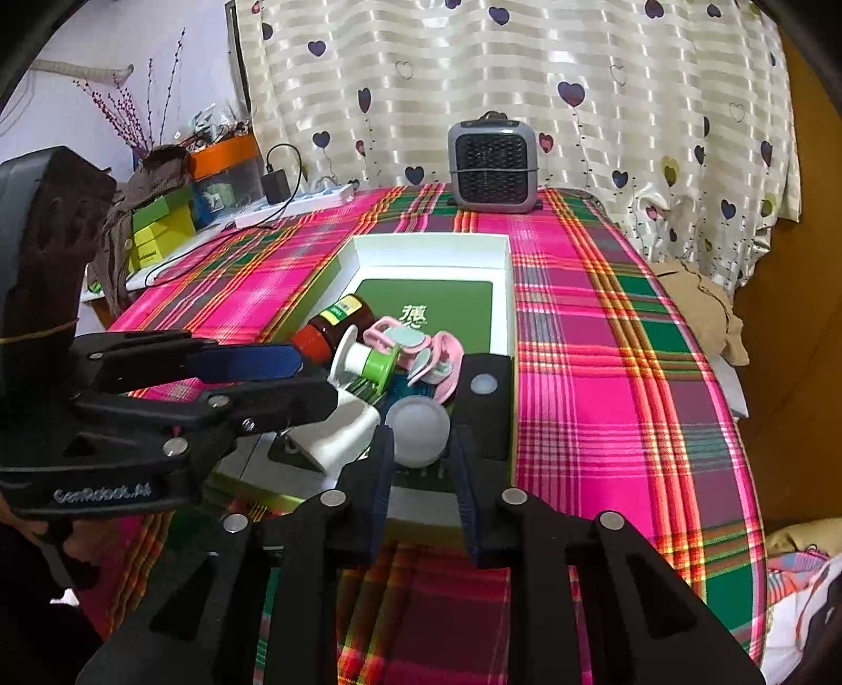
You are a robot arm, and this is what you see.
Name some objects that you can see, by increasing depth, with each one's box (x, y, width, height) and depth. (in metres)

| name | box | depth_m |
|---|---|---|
| pink plastic clip | [363, 316, 69, 41] | 0.193 |
| brown glass bottle | [290, 294, 85, 71] | 0.196 |
| green and white box | [213, 233, 304, 311] | 0.271 |
| gray portable heater | [448, 111, 89, 102] | 0.353 |
| yellow box | [129, 204, 66, 69] | 0.533 |
| black power adapter | [261, 164, 30, 41] | 0.535 |
| white power strip | [234, 184, 121, 44] | 0.544 |
| clear bin with orange lid | [189, 134, 74, 85] | 0.659 |

